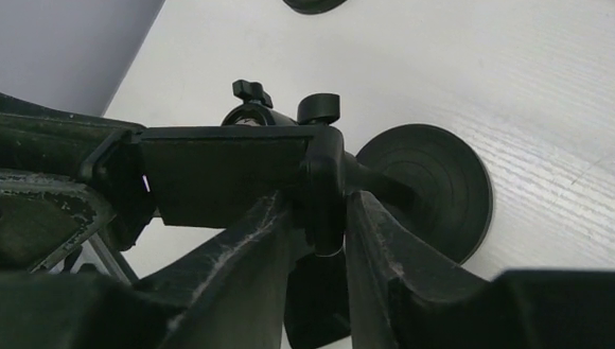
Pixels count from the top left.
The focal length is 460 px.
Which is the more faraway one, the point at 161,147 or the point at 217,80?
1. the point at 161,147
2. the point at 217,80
2

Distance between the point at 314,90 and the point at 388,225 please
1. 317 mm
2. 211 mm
1

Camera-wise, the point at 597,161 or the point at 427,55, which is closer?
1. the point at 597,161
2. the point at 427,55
1

